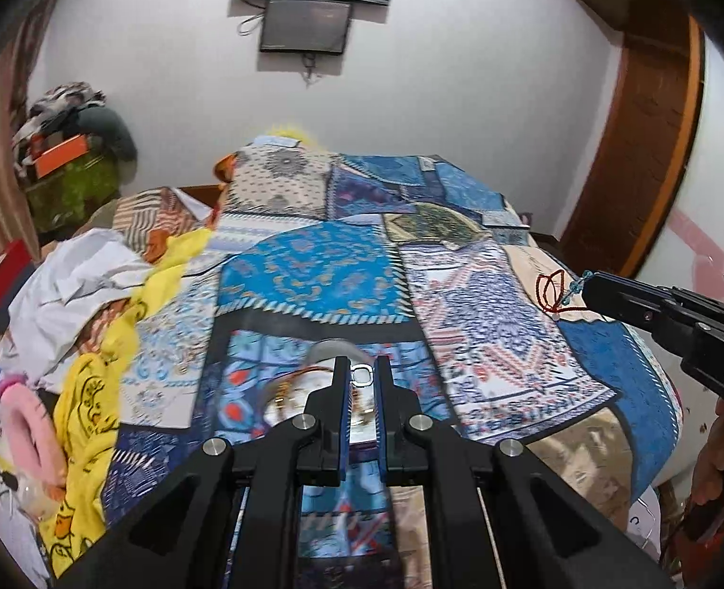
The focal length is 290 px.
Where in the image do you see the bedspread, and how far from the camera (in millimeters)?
(316, 271), 351 millimeters

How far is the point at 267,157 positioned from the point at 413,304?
49.3 centimetres

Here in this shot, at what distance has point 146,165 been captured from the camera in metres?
1.166

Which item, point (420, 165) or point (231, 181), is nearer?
point (231, 181)

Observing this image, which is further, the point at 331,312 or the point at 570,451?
the point at 331,312

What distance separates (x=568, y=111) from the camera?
1298 mm

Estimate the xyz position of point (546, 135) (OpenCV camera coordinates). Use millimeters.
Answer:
(1225, -1051, 1436)

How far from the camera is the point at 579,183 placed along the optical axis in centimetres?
166.4

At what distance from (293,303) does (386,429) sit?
23.7cm

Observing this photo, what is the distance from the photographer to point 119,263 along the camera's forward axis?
53.9cm

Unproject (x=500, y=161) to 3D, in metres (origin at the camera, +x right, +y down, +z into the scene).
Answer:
(0.875, -0.839, 1.555)

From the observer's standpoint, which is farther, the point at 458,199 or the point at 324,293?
the point at 458,199

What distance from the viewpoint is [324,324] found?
298mm

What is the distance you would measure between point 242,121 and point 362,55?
0.676m

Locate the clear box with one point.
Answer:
[300, 390]

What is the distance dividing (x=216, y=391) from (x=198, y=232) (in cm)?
41.3

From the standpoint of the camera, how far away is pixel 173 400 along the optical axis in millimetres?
222

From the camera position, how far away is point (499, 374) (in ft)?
0.750

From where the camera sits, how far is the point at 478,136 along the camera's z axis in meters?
1.429
